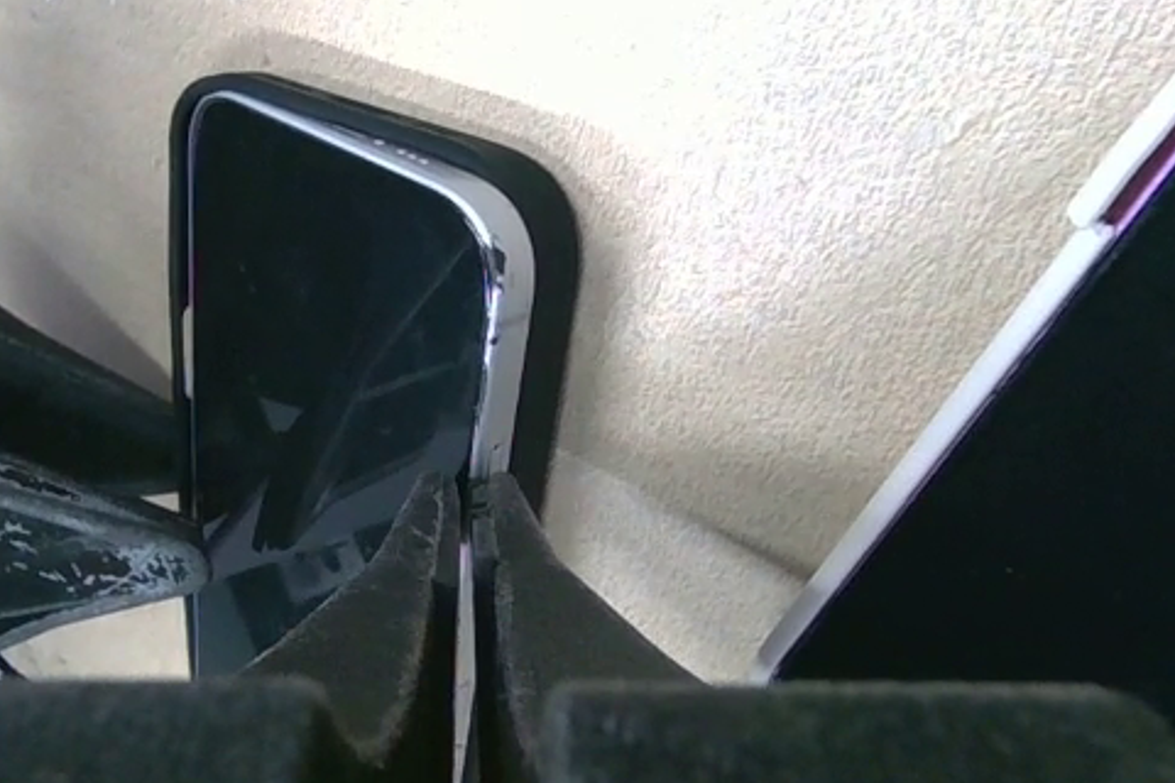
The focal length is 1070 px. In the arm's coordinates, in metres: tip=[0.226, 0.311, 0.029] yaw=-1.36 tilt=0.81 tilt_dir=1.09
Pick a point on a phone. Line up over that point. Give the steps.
Phone: pixel (368, 348)
Going straight down, the gripper lands at: (544, 446)
Offset right in the picture ≈ -0.022 m
Offset up in the picture ≈ 0.015 m
Picture right, in the arm's axes = (cos(yaw), sin(yaw)) = (cos(-1.36), sin(-1.36)) = (0.209, -0.978)
Picture up, in the arm's axes = (-sin(yaw), cos(yaw)) = (0.978, 0.209)
Move = offset right × picture right + offset up × picture up = -0.022 × (0.209, -0.978) + 0.015 × (0.978, 0.209) = (0.010, 0.025) m
Goal = tip + move = (0.226, 0.311) + (0.010, 0.025) = (0.236, 0.336) m
Distance to move = √(0.010² + 0.025²) = 0.027 m
Already lined up (within 0.02 m)? 0.027 ≥ 0.02, so no
